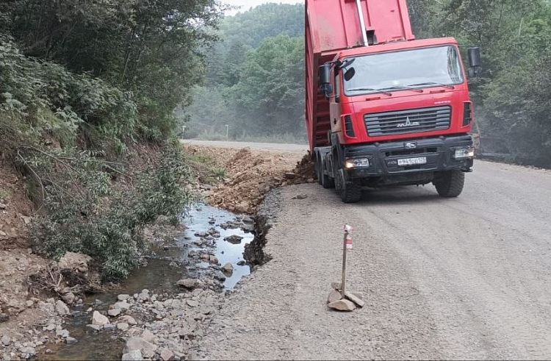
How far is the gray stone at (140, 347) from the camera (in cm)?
436.7
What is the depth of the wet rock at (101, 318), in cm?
535.9
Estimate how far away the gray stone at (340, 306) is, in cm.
455.1
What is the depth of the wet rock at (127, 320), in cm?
534.8
